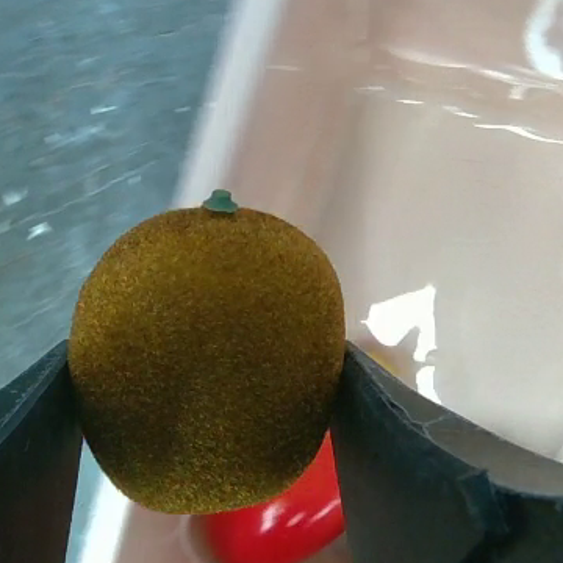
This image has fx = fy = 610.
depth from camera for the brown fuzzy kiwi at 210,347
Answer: That's 4.5 in.
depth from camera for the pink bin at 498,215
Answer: That's 11.5 in.
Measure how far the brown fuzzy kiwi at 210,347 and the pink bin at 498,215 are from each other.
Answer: Around 8.9 in, point to point.
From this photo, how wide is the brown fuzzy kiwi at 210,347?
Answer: About 2.2 in across.
